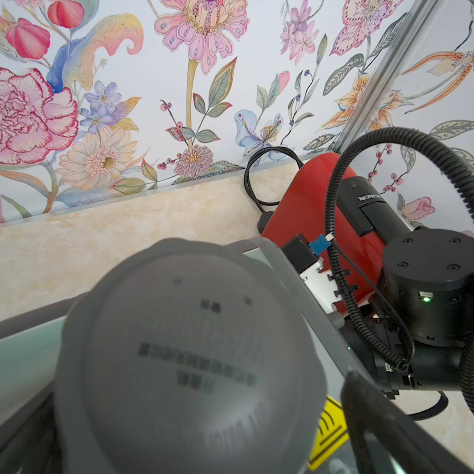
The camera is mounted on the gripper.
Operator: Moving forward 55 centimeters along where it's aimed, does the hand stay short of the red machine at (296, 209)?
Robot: Nope
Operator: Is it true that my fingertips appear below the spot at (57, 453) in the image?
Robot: Nope
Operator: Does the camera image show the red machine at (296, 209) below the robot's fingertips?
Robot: Nope
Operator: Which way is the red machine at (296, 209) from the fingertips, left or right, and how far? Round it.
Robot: Right by 12 centimeters
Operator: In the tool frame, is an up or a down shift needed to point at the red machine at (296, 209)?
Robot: Down
